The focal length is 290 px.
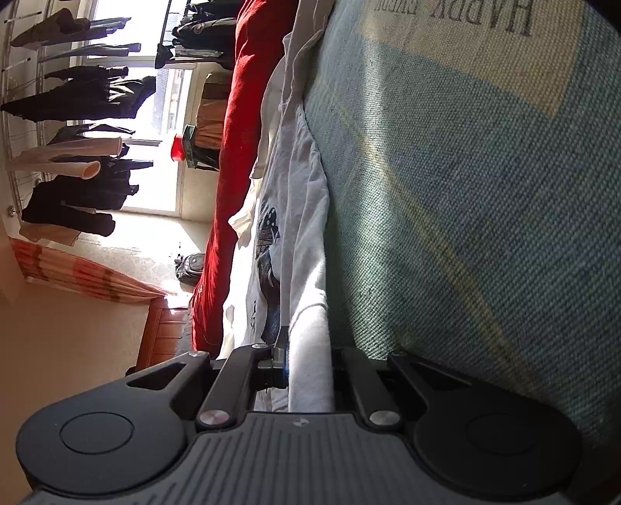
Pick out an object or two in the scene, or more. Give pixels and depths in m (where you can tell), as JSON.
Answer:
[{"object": "bed cover", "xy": [466, 233], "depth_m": 0.070}, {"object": "rack", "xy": [38, 81]}, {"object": "wooden cabinet", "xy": [163, 335], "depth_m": 1.760}]

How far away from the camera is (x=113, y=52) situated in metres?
1.317

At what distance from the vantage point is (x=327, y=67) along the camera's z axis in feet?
0.657

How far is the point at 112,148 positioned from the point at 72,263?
35.53 inches

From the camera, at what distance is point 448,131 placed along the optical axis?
0.250 ft

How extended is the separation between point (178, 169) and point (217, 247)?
77.09 inches

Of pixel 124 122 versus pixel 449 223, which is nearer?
pixel 449 223

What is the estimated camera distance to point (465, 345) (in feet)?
0.221

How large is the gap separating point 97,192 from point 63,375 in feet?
4.667

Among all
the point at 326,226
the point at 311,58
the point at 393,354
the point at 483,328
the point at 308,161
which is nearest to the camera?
the point at 483,328

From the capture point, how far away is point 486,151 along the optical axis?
0.204 feet

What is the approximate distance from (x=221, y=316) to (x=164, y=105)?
6.920 feet

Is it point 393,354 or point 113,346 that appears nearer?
point 393,354

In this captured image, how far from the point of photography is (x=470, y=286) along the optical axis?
0.068m

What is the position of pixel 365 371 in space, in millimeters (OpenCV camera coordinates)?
(19, 31, 79)

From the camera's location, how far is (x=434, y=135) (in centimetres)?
8.3

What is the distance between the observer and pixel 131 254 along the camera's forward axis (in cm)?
233.7

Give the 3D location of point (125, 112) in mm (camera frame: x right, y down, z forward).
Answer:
(-1254, -1112, 1576)
